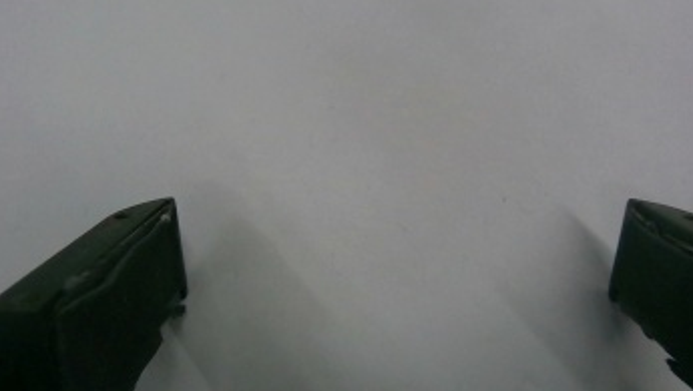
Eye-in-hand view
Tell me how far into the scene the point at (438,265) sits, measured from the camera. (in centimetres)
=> 9.9
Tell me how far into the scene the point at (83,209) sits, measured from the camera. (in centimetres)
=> 10.6
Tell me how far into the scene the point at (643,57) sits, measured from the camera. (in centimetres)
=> 11.9
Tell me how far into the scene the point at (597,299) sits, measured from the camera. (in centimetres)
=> 9.6
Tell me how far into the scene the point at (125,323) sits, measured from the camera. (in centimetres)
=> 6.8
